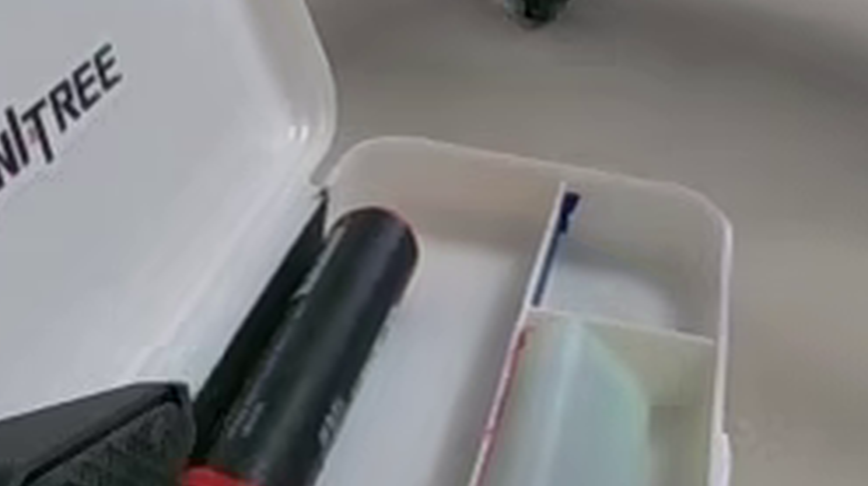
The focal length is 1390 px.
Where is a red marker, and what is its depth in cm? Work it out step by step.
Position in the image: (253, 484)
Edges: (217, 436), (312, 480)
Apparent size = sqrt((312 - 217)^2 + (480 - 436)^2) = 105 px
Physical size ≈ 1.6 cm
Depth = focal length * physical size / apparent size = 1390 * 1.6 / 105 = 21.2 cm
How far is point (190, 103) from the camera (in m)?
0.250
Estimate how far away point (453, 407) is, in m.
0.238
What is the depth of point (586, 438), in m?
0.230
